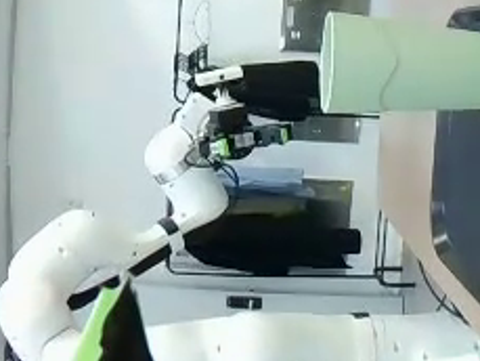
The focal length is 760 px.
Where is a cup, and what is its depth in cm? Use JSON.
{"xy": [382, 66], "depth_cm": 61.1}
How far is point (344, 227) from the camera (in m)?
4.32
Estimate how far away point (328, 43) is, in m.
0.66
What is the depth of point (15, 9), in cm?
432.2
